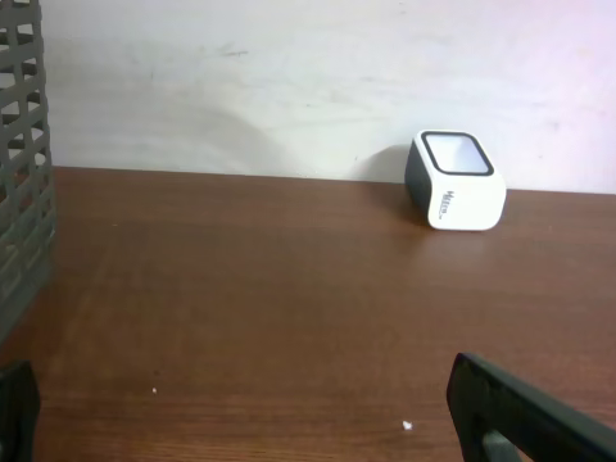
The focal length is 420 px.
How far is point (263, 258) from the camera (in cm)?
43.8
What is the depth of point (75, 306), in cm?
36.2
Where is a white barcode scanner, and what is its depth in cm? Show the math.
Pixel: (454, 181)
Endpoints: (406, 180), (503, 180)
Size in pixels = 503 - 406 = 97 px
Real size ≈ 11.4 cm
Depth = focal length · real size / size in pixels = 420 · 11.4 / 97 = 49.4 cm
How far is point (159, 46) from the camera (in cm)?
54.4
